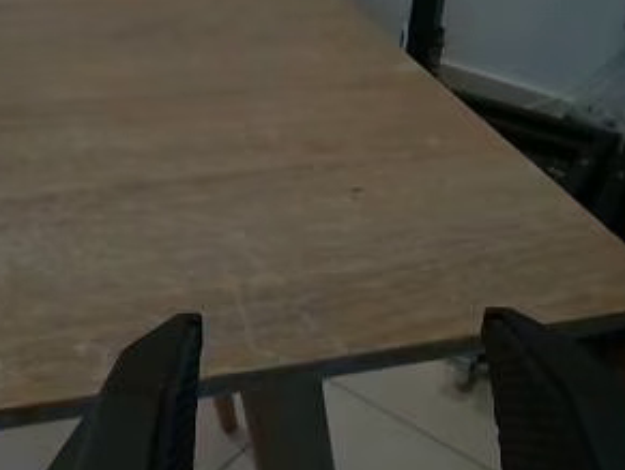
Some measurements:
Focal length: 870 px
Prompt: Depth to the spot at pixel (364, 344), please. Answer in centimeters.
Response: 27.8 centimeters

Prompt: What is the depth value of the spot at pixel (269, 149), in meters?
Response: 0.402 meters

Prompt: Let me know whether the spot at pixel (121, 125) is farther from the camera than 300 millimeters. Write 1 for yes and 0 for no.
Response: 1

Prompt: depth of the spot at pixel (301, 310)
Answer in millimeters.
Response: 291 millimeters

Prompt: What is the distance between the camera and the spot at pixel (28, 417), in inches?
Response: 9.6 inches

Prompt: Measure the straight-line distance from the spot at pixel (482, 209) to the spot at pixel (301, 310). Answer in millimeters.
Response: 112 millimeters

